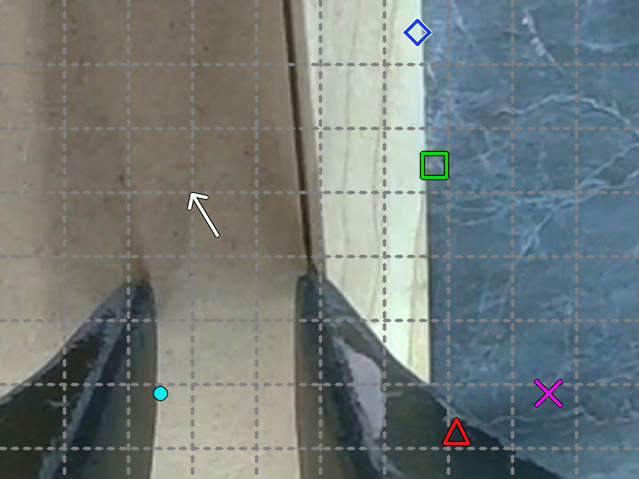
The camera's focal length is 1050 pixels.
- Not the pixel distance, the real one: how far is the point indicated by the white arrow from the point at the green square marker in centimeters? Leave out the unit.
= 3.9
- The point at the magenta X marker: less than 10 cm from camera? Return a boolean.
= False
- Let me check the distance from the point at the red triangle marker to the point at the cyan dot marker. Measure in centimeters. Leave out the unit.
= 7.6
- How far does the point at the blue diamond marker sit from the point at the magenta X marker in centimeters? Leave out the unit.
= 8.0
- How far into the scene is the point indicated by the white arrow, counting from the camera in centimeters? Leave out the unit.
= 14.4
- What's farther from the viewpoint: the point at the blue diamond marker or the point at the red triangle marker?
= point at the blue diamond marker
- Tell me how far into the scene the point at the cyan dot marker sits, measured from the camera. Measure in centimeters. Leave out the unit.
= 16.1
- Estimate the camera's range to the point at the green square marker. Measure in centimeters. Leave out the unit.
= 16.1
